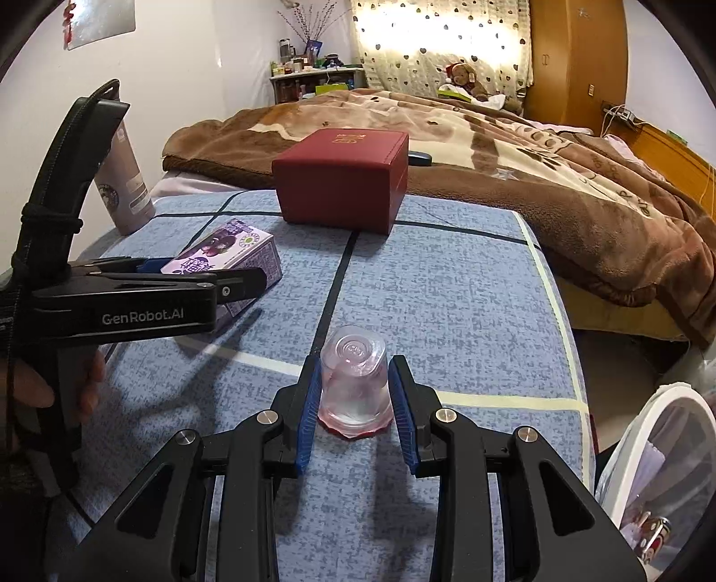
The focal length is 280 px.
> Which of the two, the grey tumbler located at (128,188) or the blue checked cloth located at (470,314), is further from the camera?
the grey tumbler
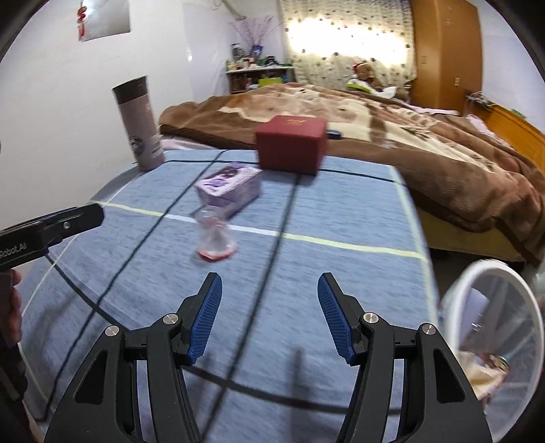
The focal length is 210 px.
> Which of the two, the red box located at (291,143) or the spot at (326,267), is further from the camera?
the red box located at (291,143)
